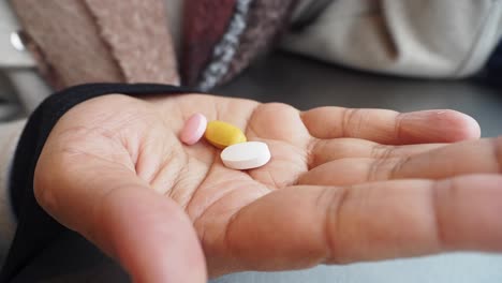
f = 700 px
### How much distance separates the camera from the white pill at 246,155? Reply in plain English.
It's roughly 23.5 cm from the lens.

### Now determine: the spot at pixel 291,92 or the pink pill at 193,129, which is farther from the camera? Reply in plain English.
The spot at pixel 291,92 is further away.

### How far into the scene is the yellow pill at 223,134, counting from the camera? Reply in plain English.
That's 25.5 cm.

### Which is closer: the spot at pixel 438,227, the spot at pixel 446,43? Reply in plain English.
The spot at pixel 438,227.

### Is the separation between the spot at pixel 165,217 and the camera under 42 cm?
yes

